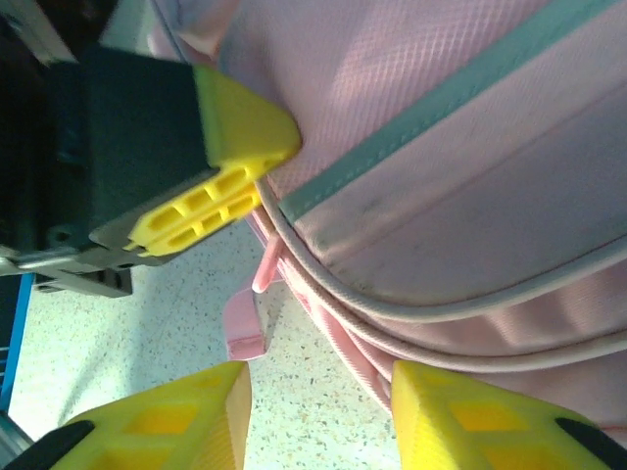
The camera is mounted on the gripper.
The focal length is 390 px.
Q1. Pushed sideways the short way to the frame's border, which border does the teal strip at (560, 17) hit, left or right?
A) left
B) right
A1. B

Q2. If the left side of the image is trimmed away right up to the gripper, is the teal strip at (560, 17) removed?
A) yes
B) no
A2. B

